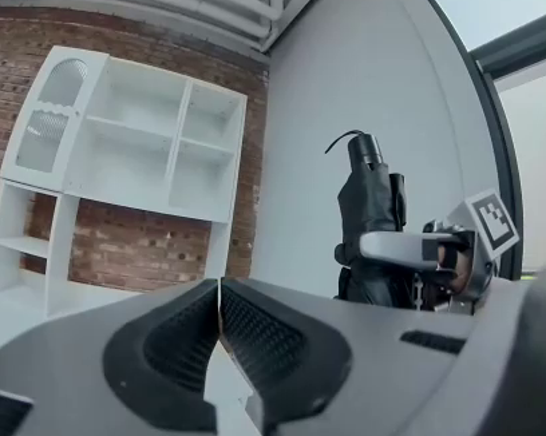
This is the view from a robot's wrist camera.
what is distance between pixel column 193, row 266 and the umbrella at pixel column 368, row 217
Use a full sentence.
distance from pixel column 193, row 266 to the umbrella at pixel column 368, row 217 is roughly 1057 mm
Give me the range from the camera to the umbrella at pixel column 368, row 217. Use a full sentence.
The umbrella at pixel column 368, row 217 appears at a camera distance of 219 mm.
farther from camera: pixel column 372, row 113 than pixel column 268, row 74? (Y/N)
N
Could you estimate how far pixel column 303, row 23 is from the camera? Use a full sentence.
From the look of it, pixel column 303, row 23 is 1027 mm from the camera.
